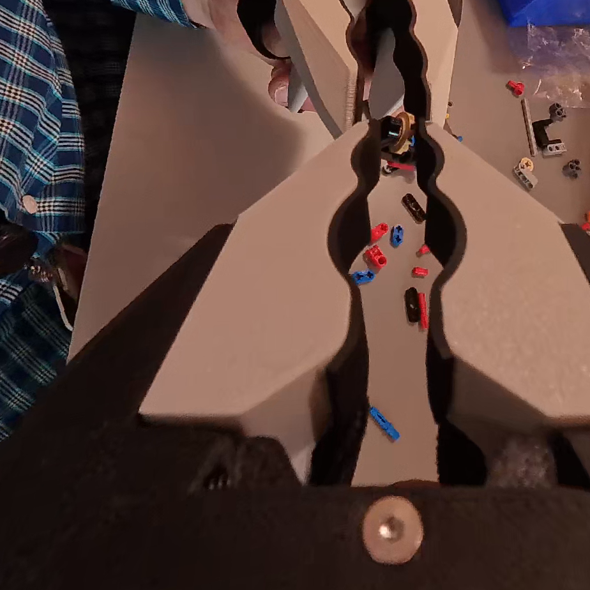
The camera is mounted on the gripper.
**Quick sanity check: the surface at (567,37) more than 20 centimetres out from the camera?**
Yep.

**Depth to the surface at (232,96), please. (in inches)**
About 14 inches.

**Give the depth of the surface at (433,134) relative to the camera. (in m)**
About 0.11 metres.

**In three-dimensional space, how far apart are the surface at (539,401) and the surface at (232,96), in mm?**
About 328 millimetres.

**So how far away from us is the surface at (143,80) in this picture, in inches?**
About 13 inches.

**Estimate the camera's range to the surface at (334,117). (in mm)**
About 159 millimetres.

